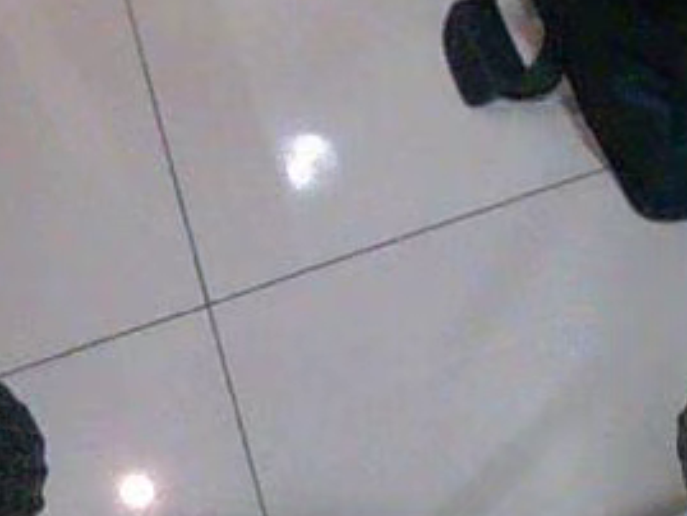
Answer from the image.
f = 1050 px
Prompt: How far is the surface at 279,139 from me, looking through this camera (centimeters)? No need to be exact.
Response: I'd say 101 centimeters.

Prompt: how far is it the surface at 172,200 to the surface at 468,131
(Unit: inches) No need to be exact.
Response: Close to 11 inches.

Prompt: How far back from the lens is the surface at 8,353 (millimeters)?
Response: 927 millimeters or so.

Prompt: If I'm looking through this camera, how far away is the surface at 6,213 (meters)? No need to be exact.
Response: Depth: 1.02 meters.

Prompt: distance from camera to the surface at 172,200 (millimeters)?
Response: Roughly 988 millimeters.

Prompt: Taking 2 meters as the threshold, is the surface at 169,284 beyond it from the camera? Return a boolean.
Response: false

